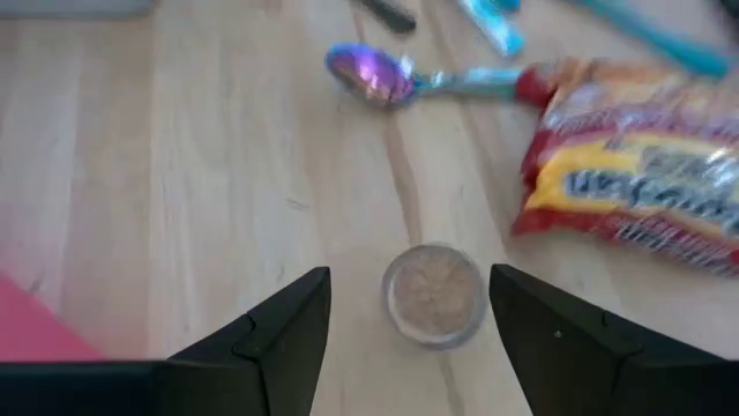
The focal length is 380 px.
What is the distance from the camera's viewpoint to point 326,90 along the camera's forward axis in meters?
0.23

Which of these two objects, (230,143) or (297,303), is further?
(230,143)

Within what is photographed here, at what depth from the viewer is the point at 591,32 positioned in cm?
23.8

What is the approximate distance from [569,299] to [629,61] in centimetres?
22.1

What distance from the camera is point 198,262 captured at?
19.8 centimetres

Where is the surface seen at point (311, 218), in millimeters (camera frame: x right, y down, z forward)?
(-33, 4, 203)

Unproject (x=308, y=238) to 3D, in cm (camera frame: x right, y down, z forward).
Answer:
(-3.4, 1.4, 20.0)

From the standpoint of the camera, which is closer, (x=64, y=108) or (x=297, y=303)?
(x=297, y=303)

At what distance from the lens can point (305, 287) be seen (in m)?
0.09

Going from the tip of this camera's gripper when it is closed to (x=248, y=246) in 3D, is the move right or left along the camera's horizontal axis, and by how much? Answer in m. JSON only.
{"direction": "left", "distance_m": 0.076}

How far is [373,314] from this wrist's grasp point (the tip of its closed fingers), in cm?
8.2

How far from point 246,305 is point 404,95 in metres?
0.15

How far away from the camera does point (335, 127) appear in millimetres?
223

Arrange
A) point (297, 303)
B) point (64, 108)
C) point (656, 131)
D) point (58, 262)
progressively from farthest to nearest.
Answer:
point (64, 108), point (58, 262), point (656, 131), point (297, 303)

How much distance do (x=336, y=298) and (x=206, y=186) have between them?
10.0 centimetres

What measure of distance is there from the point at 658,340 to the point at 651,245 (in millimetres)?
130

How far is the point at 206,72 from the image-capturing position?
0.24 metres

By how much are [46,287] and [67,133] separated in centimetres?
9.6

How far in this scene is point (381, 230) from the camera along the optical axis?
0.654 feet

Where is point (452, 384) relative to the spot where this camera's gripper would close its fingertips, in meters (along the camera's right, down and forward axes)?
(0.027, 0.060, 0.063)

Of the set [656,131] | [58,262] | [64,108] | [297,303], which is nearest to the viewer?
[297,303]

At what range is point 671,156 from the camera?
161mm

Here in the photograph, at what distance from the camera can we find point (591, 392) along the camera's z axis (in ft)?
0.21

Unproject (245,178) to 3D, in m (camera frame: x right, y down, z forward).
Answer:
(-0.073, -0.019, 0.213)

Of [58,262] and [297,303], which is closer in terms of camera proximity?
[297,303]

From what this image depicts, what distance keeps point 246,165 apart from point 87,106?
0.12 m

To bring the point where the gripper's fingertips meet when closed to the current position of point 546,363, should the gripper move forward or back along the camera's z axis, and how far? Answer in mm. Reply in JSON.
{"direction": "back", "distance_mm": 32}
